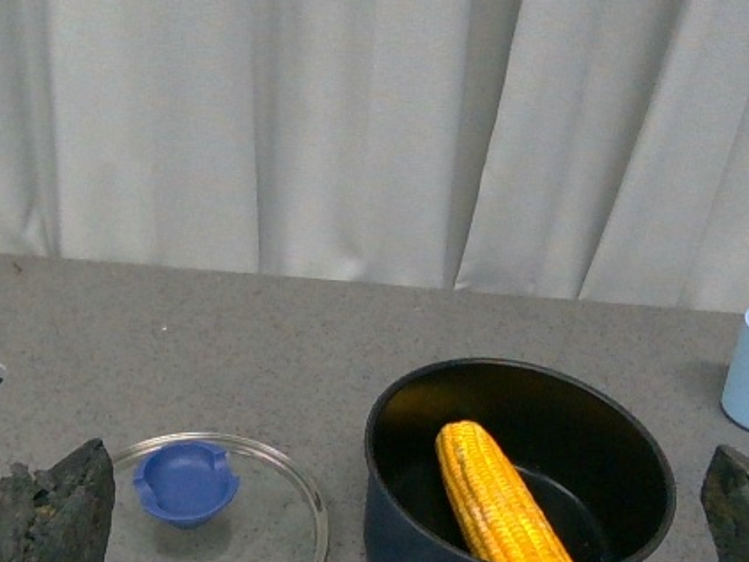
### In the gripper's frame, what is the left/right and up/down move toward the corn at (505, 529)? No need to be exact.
The in-plane displacement from the gripper axis to the corn at (505, 529) amounts to 8 cm to the right and 21 cm down.

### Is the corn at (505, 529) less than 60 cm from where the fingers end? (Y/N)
Y.

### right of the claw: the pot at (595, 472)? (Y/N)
Y.

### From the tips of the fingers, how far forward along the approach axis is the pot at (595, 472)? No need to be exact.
For the fingertips to be even with the pot at (595, 472), the arm must advance 27 cm.

